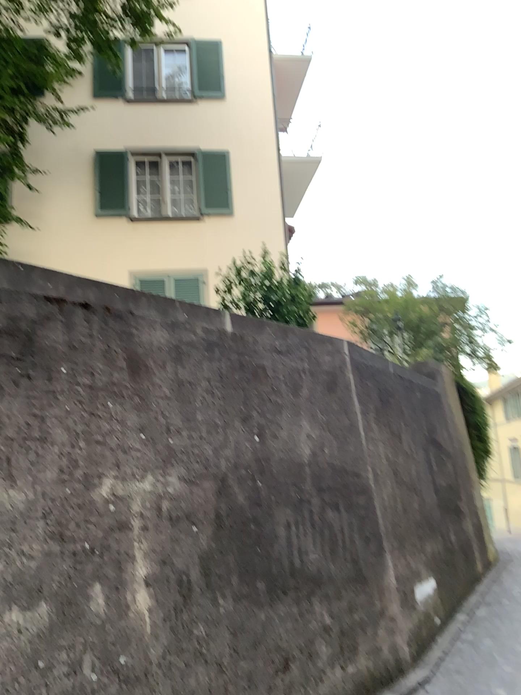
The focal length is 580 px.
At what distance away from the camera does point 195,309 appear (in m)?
3.70

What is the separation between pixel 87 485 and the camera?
8.91ft

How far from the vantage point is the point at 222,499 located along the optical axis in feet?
11.3

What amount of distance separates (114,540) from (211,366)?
1.29 meters

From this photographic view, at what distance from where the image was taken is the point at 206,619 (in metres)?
3.08

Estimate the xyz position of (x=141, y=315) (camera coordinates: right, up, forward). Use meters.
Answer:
(-0.68, 0.17, 3.30)

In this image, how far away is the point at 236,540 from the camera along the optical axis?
11.3 ft

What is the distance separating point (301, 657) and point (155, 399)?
1.85 meters

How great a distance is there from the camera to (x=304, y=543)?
157 inches

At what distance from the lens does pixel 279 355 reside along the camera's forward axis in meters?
4.37

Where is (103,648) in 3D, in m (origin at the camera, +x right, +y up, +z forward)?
(-0.69, -1.32, 2.54)

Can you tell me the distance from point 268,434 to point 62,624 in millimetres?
1874

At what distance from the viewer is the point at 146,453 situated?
10.1 feet

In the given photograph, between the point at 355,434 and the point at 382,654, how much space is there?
5.47 ft

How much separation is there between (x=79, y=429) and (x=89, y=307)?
2.11 feet

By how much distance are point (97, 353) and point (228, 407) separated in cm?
103

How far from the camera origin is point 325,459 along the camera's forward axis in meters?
4.47

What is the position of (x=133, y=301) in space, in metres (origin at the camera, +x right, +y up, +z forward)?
(-0.72, 0.25, 3.29)

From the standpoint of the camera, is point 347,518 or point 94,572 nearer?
point 94,572
